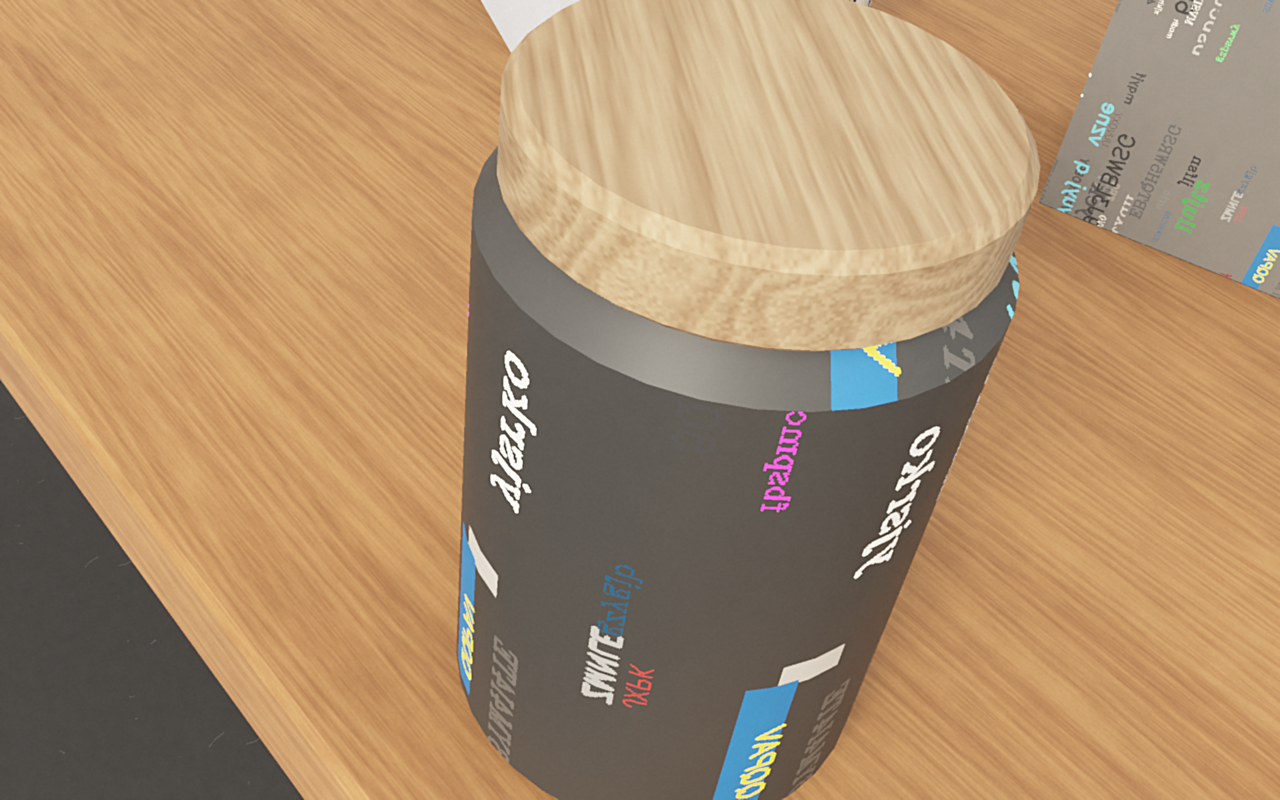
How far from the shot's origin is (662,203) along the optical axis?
0.145 metres

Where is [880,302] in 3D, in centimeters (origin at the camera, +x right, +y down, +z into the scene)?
(2.8, -1.1, 14.7)

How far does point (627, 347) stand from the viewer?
6.04 inches

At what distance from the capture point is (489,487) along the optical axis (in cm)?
18.8

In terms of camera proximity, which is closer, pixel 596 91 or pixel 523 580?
pixel 596 91

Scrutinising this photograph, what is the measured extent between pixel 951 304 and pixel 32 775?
97.7 centimetres

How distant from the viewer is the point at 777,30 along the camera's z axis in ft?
0.589

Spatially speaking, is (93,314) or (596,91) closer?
(596,91)

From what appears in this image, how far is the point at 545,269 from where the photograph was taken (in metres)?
0.160

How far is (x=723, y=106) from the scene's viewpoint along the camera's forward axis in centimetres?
16.2

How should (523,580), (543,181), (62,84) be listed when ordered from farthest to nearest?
(62,84) → (523,580) → (543,181)

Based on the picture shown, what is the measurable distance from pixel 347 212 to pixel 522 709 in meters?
0.179

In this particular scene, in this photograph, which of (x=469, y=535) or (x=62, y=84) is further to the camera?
(x=62, y=84)

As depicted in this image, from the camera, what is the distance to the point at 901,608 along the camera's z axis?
0.269 metres

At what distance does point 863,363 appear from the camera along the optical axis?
0.506 feet

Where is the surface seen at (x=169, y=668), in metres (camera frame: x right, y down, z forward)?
(-0.378, 0.216, 1.029)

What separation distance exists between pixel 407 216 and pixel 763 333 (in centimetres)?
21.9

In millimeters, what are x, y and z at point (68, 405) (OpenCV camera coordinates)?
(-126, 1, 283)

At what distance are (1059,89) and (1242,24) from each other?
4.53 inches

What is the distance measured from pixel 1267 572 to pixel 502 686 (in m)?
0.181

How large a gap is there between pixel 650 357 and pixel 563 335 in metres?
0.012

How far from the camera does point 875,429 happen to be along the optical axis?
0.158 meters

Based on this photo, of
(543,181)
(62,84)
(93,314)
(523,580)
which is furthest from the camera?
(62,84)
